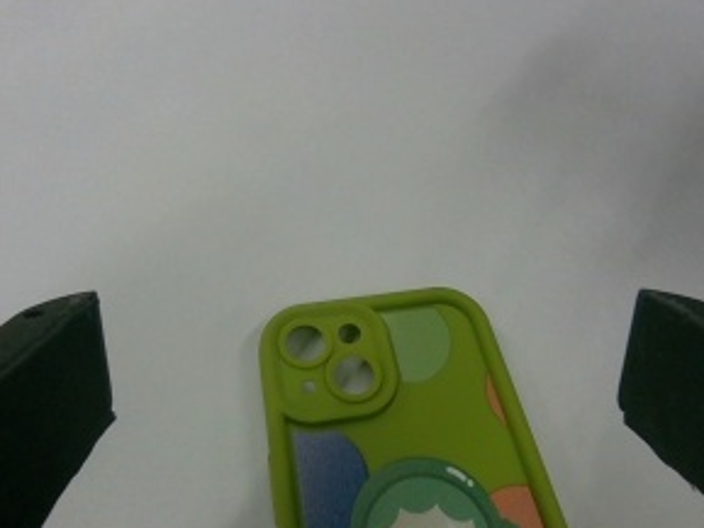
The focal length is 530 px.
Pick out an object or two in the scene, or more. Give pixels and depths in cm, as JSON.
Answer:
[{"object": "phone", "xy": [403, 453], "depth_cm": 15.5}]

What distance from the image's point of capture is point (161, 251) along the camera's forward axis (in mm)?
203

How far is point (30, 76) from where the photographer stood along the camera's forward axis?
261 mm

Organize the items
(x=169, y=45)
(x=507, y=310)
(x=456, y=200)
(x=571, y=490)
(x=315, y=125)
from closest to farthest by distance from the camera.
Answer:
(x=571, y=490) < (x=507, y=310) < (x=456, y=200) < (x=315, y=125) < (x=169, y=45)

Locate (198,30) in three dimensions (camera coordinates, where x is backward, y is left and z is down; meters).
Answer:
(-0.293, 0.087, -0.132)

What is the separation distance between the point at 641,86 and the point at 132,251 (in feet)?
0.869

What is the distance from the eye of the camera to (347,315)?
0.178 m

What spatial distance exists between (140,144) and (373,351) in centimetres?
14.9

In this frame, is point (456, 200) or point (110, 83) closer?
point (456, 200)

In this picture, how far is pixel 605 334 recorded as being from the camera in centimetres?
19.6

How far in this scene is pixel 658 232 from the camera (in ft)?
0.744

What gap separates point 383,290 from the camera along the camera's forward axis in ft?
0.658

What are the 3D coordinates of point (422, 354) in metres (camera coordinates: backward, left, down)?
(-0.174, -0.023, 0.030)

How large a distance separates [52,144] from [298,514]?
0.642ft

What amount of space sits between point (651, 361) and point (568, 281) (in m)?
0.138

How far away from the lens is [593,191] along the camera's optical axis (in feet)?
0.784

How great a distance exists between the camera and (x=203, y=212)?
0.216 meters

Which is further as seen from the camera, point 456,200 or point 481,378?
point 456,200
